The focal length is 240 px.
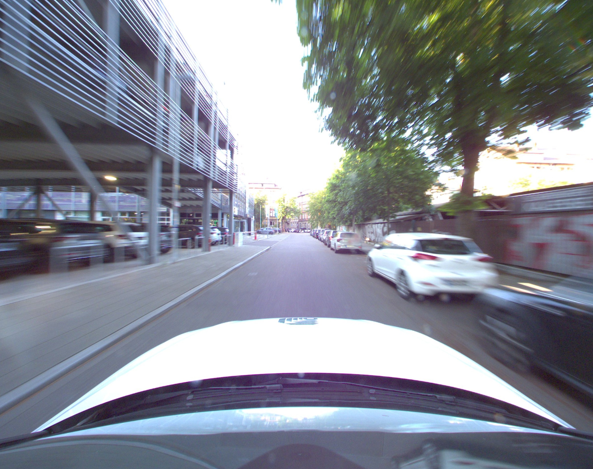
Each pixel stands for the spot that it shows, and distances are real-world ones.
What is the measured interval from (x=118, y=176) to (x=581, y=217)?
25.0m

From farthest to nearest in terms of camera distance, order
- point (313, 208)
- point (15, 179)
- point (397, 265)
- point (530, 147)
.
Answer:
point (313, 208)
point (15, 179)
point (530, 147)
point (397, 265)

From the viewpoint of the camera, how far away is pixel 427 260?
5.01 m

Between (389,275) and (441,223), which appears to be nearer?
(389,275)

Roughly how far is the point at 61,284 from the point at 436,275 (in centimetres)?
806

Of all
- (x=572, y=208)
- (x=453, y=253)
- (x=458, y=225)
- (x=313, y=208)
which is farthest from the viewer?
(x=313, y=208)

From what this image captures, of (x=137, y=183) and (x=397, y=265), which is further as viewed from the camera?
(x=137, y=183)

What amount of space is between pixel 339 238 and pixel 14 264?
13601 mm

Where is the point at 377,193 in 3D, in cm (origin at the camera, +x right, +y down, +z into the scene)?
(503, -254, 1489)

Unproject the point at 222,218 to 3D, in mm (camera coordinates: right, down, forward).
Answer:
(-9676, -2094, 31300)

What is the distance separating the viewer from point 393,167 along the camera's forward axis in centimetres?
1438

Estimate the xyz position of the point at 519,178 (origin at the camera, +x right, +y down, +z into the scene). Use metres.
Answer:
(41.85, -10.44, 45.20)

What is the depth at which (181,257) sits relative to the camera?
1076 centimetres

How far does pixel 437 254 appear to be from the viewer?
4952 millimetres

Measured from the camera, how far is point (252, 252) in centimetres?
1423

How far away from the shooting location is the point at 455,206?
9.24 metres

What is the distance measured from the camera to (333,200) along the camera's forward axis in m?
25.5

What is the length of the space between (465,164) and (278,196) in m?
68.0

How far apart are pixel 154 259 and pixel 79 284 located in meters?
3.72

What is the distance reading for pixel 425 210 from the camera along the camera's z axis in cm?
1530

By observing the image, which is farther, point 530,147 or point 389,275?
point 530,147

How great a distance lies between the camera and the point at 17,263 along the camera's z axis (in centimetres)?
574

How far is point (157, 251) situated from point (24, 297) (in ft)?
15.9
